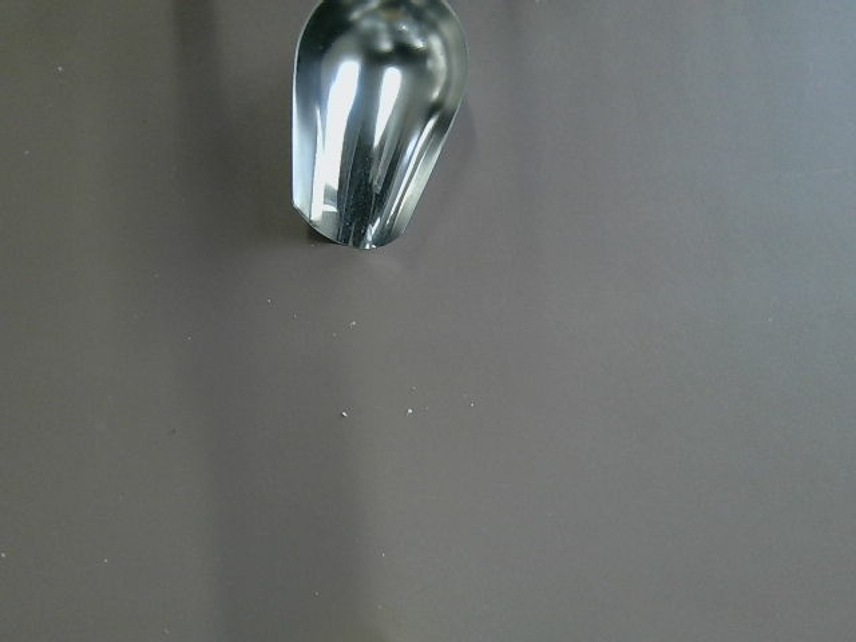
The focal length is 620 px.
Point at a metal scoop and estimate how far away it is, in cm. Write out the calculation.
Pixel: (381, 63)
Endpoints: (293, 124), (451, 124)
Apparent size = 451 - 293 = 158 px
True size: about 9.1 cm
Distance from the camera = focal length * true size / apparent size = 620 * 9.1 / 158 = 35.7 cm
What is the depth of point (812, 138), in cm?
37.2
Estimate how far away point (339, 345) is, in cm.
37.9
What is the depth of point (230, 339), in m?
0.382
